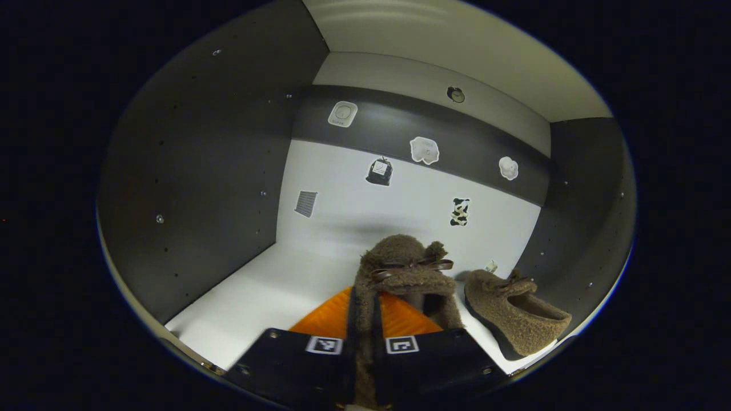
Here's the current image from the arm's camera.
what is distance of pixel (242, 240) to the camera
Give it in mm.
Roughly 204 millimeters.
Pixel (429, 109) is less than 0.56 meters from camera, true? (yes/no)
Yes.
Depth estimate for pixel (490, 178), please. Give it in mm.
It's 241 millimeters away.
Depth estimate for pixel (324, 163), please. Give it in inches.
Depth: 10.3 inches.
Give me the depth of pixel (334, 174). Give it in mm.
The depth is 266 millimeters.
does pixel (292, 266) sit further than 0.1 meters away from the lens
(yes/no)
Yes.
